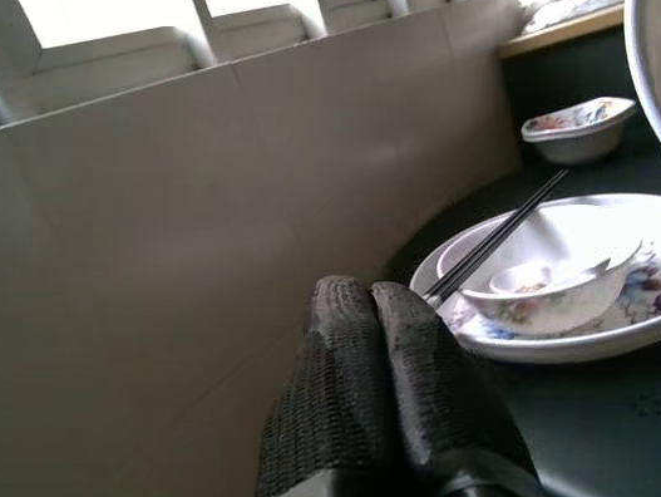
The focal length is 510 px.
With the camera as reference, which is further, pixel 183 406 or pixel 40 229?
pixel 183 406

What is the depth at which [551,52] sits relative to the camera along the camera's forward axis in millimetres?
770

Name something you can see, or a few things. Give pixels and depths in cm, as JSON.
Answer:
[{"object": "small bowl", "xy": [555, 295], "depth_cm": 29.5}]

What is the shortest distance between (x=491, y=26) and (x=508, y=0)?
3.29 inches

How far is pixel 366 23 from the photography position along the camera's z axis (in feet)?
2.357

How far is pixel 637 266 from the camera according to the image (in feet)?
1.173

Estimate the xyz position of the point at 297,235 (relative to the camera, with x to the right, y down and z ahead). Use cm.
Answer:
(-3.1, -1.2, 48.6)

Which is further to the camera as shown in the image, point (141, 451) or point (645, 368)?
point (141, 451)

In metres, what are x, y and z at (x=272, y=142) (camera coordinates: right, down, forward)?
(-0.053, -0.097, 0.469)

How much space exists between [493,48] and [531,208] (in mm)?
493

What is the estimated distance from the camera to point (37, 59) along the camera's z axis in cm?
40.6

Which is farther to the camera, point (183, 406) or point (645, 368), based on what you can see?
point (183, 406)

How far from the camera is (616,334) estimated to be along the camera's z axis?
0.268 m

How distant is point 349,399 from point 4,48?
17.31 inches

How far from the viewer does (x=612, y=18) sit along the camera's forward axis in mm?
693

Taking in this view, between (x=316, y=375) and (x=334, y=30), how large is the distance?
63.4cm

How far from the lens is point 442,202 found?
684 millimetres

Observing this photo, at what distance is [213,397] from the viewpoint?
417mm
